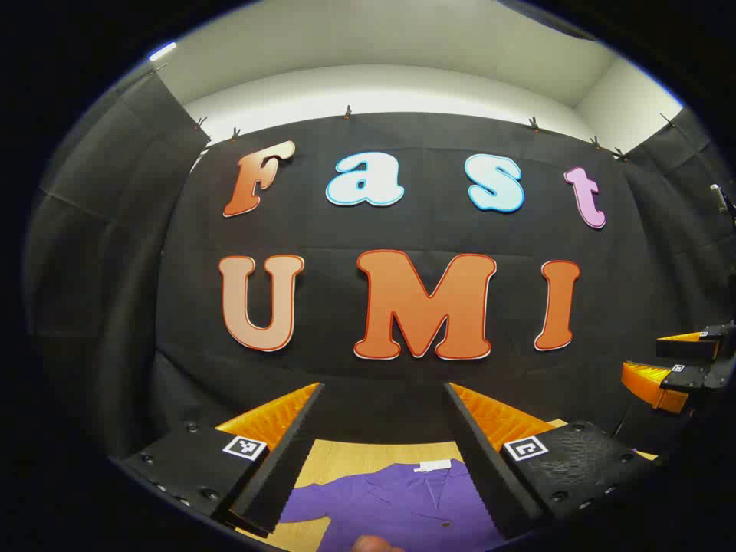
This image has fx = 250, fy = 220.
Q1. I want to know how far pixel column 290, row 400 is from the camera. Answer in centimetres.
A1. 12.3

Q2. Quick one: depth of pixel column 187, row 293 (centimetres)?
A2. 74.9

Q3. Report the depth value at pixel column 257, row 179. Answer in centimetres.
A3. 81.0

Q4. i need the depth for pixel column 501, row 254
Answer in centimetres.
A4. 63.9

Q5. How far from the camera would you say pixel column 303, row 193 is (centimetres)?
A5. 75.3

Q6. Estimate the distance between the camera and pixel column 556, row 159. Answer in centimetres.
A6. 65.9

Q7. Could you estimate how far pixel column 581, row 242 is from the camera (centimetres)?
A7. 60.9

